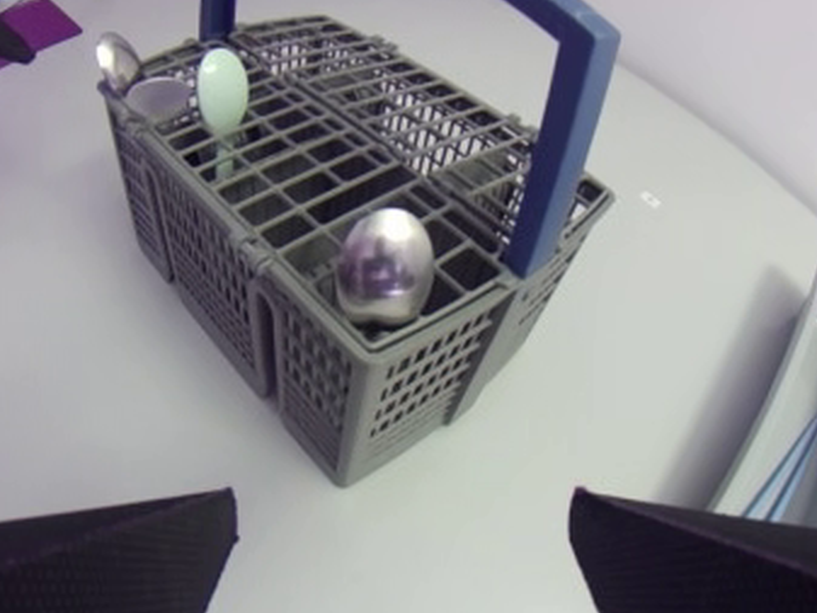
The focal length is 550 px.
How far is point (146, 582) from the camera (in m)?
0.07
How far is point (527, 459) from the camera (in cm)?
28.3
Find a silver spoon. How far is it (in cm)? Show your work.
Position in the image: (386, 262)
Endpoints: (385, 209), (385, 325)
Size in the image = 325 - 209 = 116 px
Actual size ~ 3.4 cm
Distance from the camera = focal length * actual size / size in the image = 550 * 3.4 / 116 = 16.1 cm
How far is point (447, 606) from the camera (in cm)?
23.4
